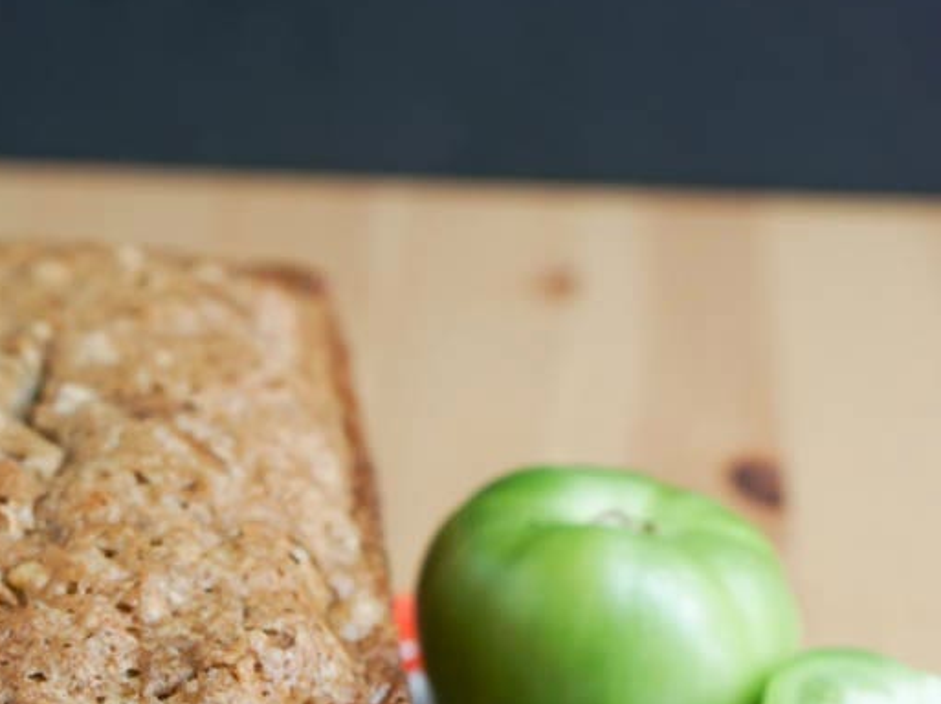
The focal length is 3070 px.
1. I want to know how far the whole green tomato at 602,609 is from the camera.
~55.1 cm
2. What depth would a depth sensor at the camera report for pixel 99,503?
~54.2 cm
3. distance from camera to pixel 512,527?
~56.8 cm
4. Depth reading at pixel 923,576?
~68.0 cm
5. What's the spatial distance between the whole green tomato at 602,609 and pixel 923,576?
~15.2 cm
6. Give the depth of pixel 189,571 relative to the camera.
~52.9 cm
